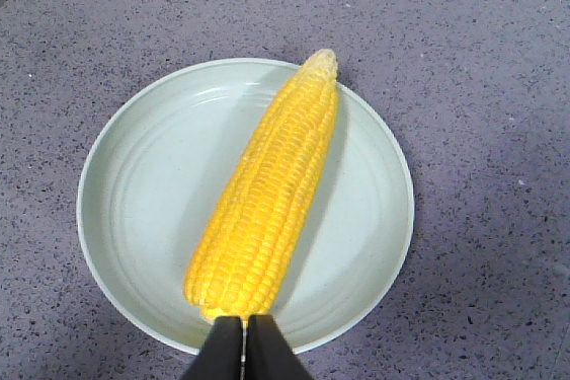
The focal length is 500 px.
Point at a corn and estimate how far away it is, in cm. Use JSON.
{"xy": [240, 260], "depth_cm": 25.4}
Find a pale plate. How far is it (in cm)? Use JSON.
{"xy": [161, 161], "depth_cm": 32.4}
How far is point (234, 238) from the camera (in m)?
0.258
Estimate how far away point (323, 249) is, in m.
0.303
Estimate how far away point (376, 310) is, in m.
0.295
